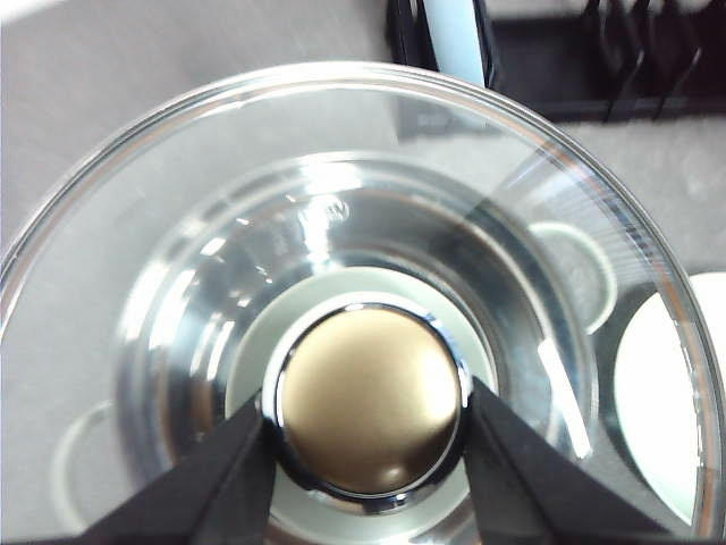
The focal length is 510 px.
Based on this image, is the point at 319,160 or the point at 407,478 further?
the point at 319,160

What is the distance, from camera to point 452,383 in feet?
0.334

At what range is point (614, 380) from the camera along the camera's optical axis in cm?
41.3

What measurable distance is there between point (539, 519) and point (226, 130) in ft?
0.459

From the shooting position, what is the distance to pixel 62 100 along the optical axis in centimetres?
46.6

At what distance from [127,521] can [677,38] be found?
0.543 metres

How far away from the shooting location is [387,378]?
0.333 feet

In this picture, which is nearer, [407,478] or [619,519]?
[619,519]

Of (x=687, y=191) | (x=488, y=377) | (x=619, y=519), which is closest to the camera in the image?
(x=619, y=519)

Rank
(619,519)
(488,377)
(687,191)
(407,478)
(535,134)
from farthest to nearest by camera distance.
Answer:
(687,191)
(535,134)
(488,377)
(407,478)
(619,519)

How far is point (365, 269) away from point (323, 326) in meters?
0.028

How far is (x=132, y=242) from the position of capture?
167mm

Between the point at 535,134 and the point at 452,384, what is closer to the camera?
the point at 452,384

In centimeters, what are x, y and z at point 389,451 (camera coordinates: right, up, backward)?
(0.2, -3.4, -9.8)

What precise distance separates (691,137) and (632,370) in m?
0.238

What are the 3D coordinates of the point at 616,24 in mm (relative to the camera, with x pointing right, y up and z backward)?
(208, 216, -452)

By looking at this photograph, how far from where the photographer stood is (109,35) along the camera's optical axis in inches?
19.39

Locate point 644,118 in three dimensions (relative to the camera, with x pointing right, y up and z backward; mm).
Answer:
(251, 144, -486)

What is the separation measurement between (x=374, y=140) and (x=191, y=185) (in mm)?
61

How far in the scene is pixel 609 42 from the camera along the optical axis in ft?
1.557

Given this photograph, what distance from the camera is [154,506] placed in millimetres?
69

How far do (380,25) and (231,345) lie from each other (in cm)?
44.3

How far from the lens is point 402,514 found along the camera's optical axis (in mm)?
114
